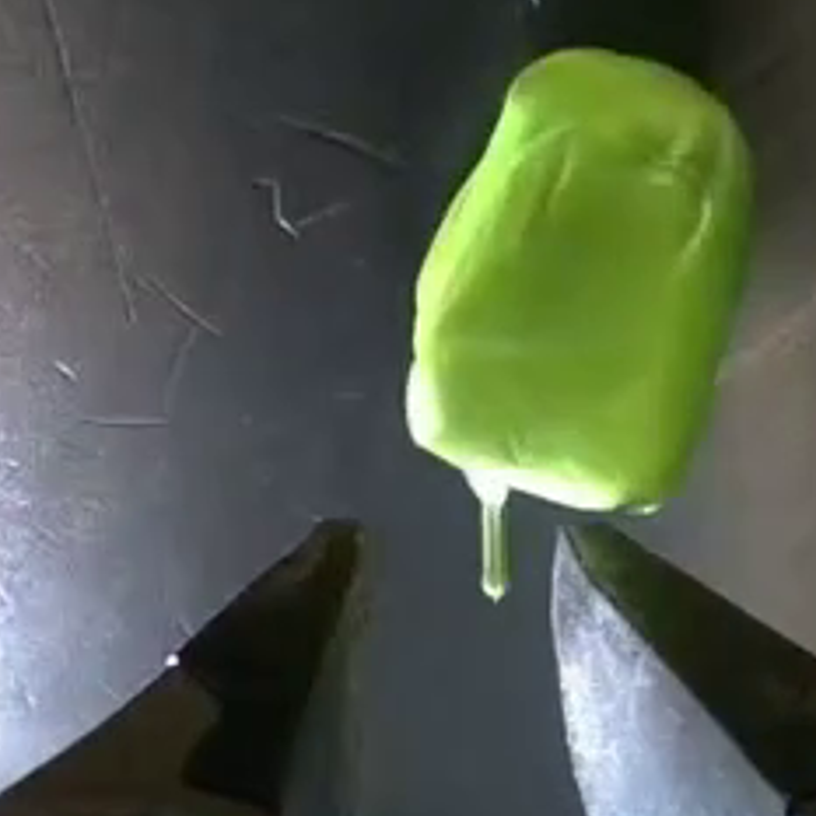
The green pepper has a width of 1.0 inches.
